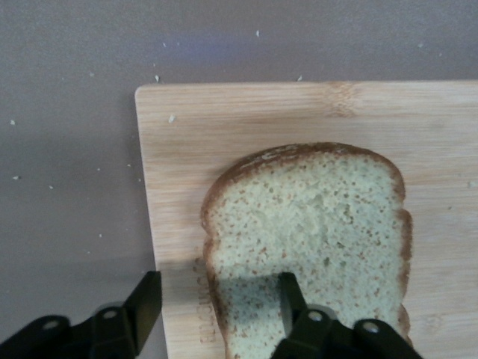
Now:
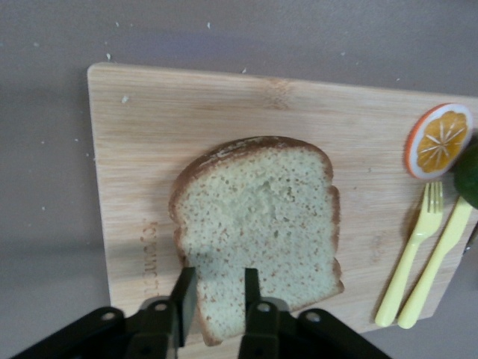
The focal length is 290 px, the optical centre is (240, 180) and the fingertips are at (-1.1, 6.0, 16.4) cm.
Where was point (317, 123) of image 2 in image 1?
[392, 129]
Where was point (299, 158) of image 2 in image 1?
[361, 169]
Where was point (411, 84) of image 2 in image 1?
out of view
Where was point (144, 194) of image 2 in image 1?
[195, 219]
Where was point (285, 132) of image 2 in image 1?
[352, 142]
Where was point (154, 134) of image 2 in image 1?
[204, 154]
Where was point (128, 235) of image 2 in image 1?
[180, 265]
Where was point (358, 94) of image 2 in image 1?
[446, 90]
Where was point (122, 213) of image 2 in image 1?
[173, 241]
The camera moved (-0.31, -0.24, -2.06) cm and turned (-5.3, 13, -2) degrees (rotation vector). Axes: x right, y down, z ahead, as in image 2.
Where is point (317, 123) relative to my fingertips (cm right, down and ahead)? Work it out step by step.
Match in image 1: (392, 129)
Lens distortion: small, but the shift is too small to rely on once the turn is undone
Depth ≈ 18.0 cm
Right of the camera = (x - centre x) * depth / focal length = (317 - 240) * 18.0 / 290 = 4.8 cm
Down from the camera = (y - centre y) * depth / focal length = (123 - 180) * 18.0 / 290 = -3.5 cm
Offset = (right, down, depth) - fingertips = (4.8, -3.5, 18.0) - (-1.1, 6.0, 16.4) = (5.9, -9.5, 1.6) cm
Is that point where the fingertips would close? no
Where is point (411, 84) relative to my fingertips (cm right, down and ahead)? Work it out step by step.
Match in image 1: out of view, so can't triangulate
Depth ≈ 20.6 cm
Right of the camera = (x - centre x) * depth / focal length = (411 - 240) * 20.6 / 290 = 12.1 cm
Down from the camera = (y - centre y) * depth / focal length = (84 - 180) * 20.6 / 290 = -6.8 cm
Offset = (right, down, depth) - fingertips = (12.1, -6.8, 20.6) - (-1.1, 6.0, 16.4) = (13.2, -12.8, 4.2) cm
Is that point where the fingertips would close? no
